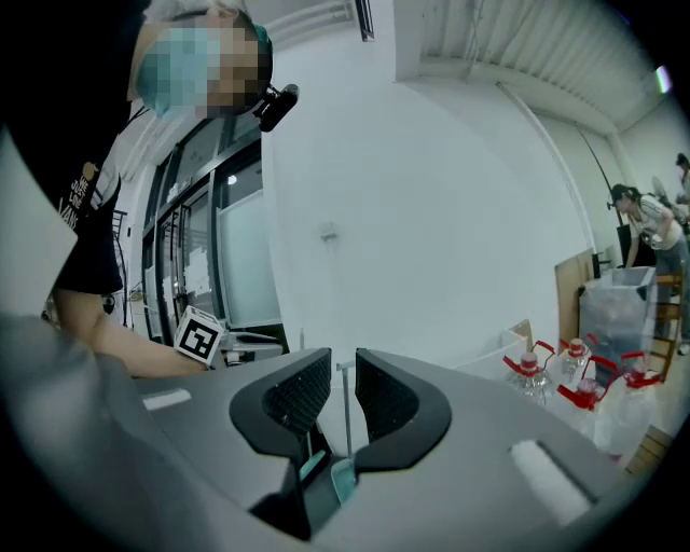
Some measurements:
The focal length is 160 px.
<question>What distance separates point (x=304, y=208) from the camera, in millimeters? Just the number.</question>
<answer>899</answer>
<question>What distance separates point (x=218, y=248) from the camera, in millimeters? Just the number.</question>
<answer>1446</answer>
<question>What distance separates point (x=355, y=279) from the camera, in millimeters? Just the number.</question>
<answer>820</answer>
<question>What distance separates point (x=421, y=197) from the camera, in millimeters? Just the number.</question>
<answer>765</answer>
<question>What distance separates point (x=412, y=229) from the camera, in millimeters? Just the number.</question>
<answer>769</answer>
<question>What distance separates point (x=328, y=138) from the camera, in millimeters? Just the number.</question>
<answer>890</answer>
